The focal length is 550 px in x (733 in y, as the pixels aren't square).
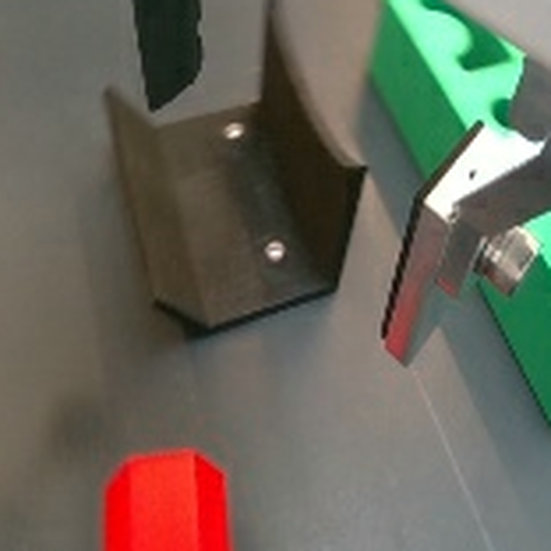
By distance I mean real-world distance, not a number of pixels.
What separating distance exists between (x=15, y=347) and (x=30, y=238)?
55 mm

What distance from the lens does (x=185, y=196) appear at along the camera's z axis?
1.069ft

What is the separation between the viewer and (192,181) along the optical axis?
0.332 m

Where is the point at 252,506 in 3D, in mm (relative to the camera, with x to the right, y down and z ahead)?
(-11, 81, 253)

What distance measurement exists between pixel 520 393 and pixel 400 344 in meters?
0.186

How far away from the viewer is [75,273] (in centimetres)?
30.1

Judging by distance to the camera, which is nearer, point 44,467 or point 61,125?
point 44,467

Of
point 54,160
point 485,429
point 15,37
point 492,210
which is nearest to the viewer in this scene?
point 492,210

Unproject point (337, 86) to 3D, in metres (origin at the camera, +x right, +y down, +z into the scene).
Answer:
(0.044, -0.101, 0.396)

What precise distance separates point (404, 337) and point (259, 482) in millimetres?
140

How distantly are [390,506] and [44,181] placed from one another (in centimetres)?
24.1

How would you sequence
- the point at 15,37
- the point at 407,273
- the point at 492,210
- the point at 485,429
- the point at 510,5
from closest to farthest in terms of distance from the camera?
the point at 510,5, the point at 492,210, the point at 407,273, the point at 485,429, the point at 15,37

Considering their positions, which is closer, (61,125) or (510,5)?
(510,5)

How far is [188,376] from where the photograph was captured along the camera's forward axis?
0.280m

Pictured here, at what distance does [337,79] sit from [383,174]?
0.073 meters

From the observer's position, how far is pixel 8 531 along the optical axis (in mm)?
236

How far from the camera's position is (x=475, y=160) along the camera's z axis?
11.5 centimetres

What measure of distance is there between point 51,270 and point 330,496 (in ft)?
0.576

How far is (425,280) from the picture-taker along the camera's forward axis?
4.99 inches

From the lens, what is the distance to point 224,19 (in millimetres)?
418

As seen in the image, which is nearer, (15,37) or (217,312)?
(217,312)

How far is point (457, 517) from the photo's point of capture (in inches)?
10.28

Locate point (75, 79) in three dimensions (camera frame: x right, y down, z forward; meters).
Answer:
(-0.137, -0.101, 0.372)
